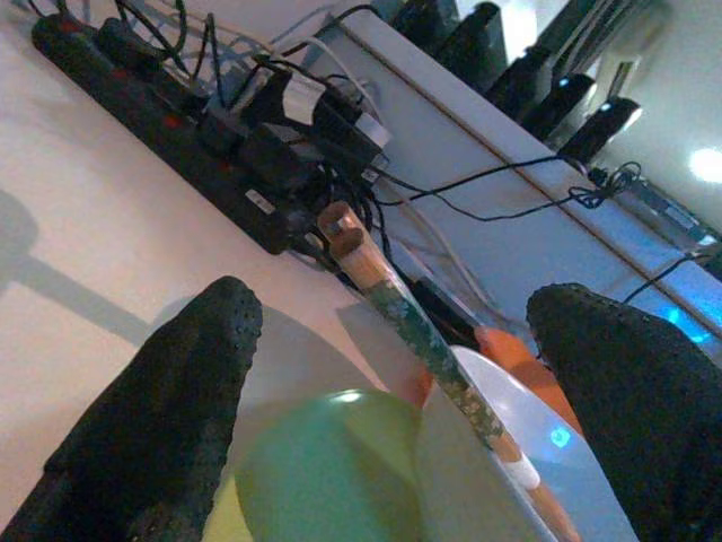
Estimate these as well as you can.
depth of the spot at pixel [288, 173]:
13.1 in
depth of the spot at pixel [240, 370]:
3.6 in
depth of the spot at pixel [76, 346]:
6.1 in
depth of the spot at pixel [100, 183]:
10.2 in
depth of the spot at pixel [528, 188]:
21.3 in
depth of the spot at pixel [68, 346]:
6.0 in
